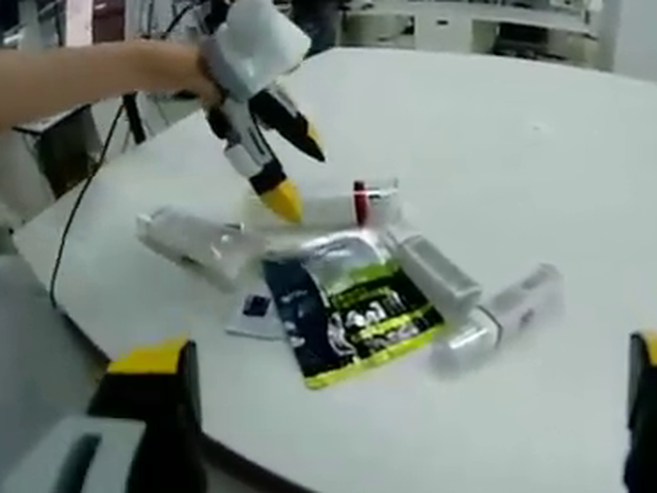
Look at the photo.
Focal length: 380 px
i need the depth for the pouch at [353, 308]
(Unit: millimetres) approximately 303 mm
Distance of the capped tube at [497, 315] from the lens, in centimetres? approximately 24.3 cm
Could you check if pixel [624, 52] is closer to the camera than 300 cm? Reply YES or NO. YES
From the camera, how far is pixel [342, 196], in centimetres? approximately 37.9 cm
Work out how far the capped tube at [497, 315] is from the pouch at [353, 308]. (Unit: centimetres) approximately 11.4 cm
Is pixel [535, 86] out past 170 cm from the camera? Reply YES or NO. NO
